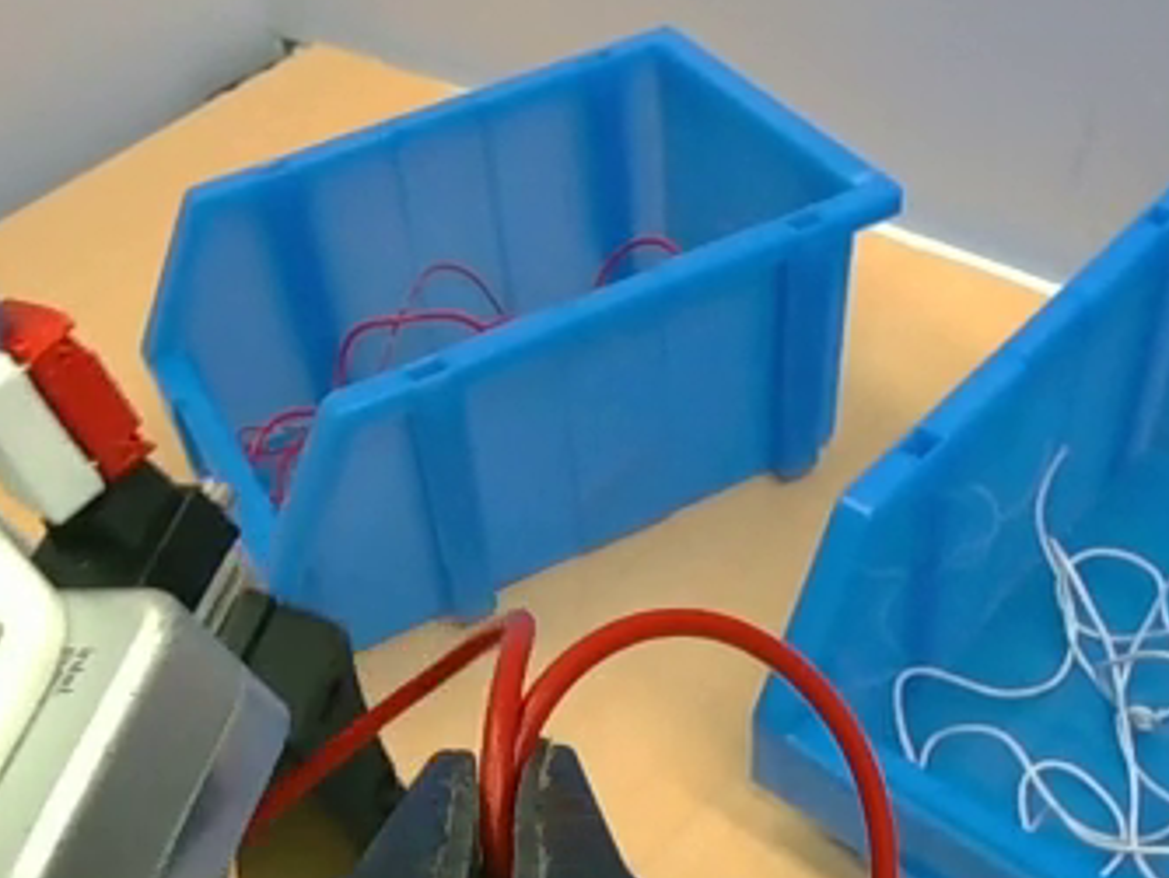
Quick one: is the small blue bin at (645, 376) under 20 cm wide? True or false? True
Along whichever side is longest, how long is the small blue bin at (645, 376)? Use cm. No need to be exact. Maybe 25 cm.
